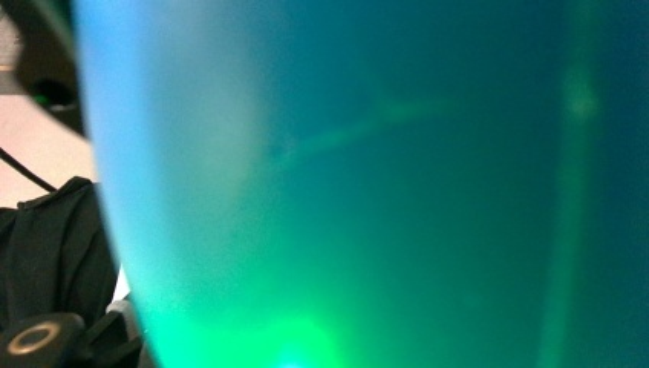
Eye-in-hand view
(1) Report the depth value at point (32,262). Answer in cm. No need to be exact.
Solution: approximately 32 centimeters
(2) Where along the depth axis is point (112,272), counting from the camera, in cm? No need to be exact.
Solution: approximately 34 centimeters
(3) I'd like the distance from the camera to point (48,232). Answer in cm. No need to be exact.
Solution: approximately 33 centimeters
